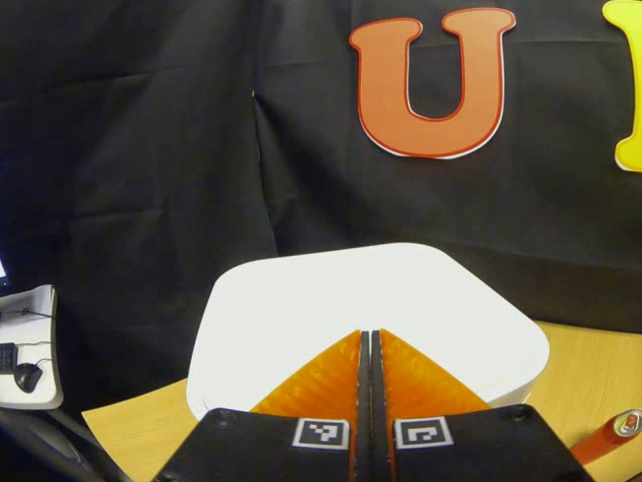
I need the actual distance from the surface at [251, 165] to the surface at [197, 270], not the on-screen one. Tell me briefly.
Going straight from the surface at [251, 165] to the surface at [197, 270] covers 0.329 meters.
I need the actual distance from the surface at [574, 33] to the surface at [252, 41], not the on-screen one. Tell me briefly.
Going straight from the surface at [574, 33] to the surface at [252, 41] covers 0.652 meters.
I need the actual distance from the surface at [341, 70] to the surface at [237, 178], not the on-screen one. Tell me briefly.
Going straight from the surface at [341, 70] to the surface at [237, 178] covers 0.364 meters.
